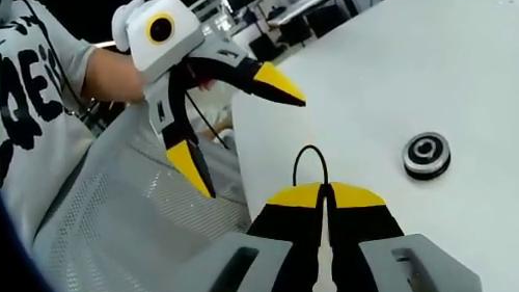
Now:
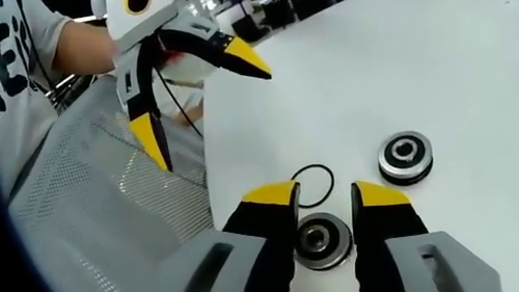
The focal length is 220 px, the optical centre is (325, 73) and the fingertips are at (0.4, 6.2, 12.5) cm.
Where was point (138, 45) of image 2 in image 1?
[167, 74]
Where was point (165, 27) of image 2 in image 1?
[192, 55]
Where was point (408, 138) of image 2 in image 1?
[428, 138]
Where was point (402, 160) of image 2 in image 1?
[423, 157]
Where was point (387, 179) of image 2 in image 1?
[411, 175]
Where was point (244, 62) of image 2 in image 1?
[276, 90]
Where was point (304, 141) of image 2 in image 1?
[332, 148]
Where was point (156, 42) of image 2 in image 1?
[185, 70]
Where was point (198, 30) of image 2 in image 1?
[226, 57]
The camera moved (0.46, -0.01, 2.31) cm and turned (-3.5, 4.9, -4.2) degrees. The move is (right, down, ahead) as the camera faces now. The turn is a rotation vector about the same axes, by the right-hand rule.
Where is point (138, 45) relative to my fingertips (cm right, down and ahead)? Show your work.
Same point in image 1: (167, 74)
Lens distortion: too large to triangulate
Depth: about 15.8 cm
Right of the camera: about -18.5 cm
Down from the camera: about -2.8 cm
Offset = (right, down, depth) - fingertips = (-18.5, -2.8, 15.8) - (0.4, 6.2, 12.5) = (-18.9, -9.0, 3.3) cm
Between the fingers? no
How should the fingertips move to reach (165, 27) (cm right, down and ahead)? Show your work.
Same point in image 1: (192, 55)
Lens distortion: too large to triangulate
Depth: about 17.8 cm
Right of the camera: about -16.3 cm
Down from the camera: about -4.7 cm
Offset = (right, down, depth) - fingertips = (-16.3, -4.7, 17.8) - (0.4, 6.2, 12.5) = (-16.7, -10.9, 5.3) cm
Between the fingers? no
